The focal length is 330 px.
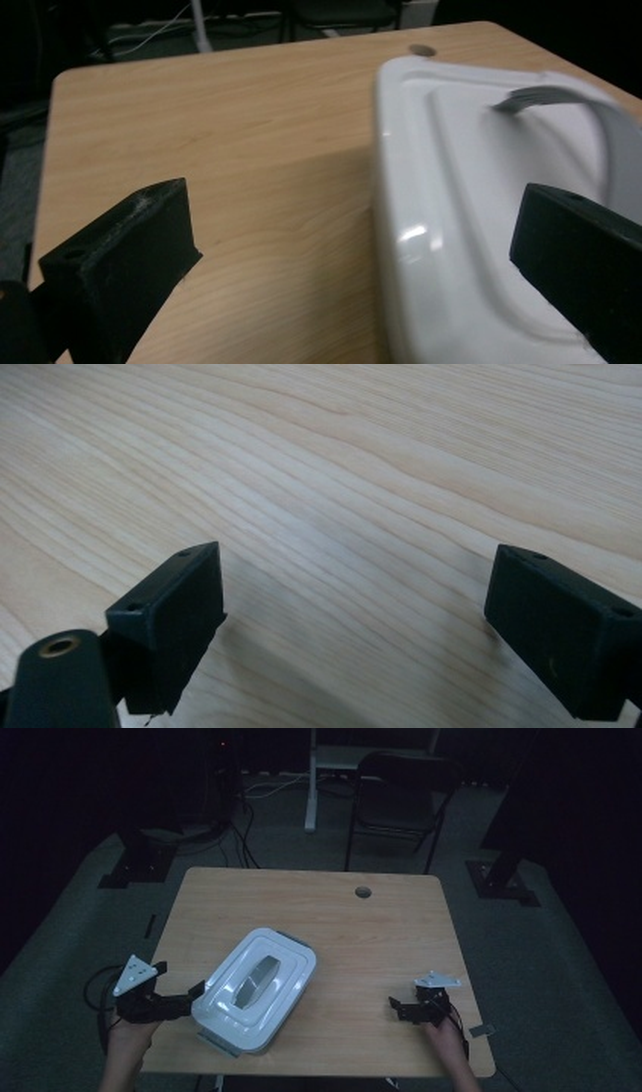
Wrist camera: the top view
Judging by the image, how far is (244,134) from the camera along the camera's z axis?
1.248 feet

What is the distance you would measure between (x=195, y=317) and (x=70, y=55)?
1.643 m

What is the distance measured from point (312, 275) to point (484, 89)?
0.631 ft

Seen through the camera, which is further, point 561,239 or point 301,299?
point 301,299

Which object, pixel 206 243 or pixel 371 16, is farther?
pixel 371 16

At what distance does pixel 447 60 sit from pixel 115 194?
0.519 metres

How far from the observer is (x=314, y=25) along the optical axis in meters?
1.121

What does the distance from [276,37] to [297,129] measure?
166.4cm

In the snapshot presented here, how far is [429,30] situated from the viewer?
628mm

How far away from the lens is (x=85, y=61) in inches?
58.08

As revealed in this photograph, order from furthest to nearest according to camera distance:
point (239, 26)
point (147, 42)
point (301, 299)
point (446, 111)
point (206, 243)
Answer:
1. point (239, 26)
2. point (147, 42)
3. point (206, 243)
4. point (301, 299)
5. point (446, 111)

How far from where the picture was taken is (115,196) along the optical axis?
30.4 centimetres

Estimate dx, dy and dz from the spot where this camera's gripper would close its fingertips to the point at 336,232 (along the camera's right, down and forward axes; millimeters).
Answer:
(5, 38, 183)

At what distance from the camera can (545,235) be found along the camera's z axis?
0.257ft

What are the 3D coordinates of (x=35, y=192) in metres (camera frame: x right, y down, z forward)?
(-0.948, 0.032, 1.082)

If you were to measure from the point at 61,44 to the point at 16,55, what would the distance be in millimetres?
165

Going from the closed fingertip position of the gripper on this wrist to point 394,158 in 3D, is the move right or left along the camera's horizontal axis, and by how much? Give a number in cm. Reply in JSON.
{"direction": "right", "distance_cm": 2.9}

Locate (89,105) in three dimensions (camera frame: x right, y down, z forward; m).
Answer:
(-0.283, -0.094, 0.399)

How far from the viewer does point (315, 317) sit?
243 mm

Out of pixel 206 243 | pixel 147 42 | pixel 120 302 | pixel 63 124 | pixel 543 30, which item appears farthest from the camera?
pixel 147 42

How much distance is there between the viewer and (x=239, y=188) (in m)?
0.323

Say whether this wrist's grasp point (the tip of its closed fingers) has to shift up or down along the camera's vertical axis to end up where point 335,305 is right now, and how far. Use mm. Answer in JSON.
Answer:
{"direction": "down", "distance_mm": 87}

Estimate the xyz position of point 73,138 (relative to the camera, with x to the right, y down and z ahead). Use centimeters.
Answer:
(-27.1, -4.8, 35.6)

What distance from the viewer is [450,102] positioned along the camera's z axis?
221 millimetres

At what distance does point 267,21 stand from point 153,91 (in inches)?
70.41

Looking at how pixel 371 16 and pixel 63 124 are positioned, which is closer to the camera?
pixel 63 124

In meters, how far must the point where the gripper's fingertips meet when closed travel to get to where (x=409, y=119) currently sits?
0.108
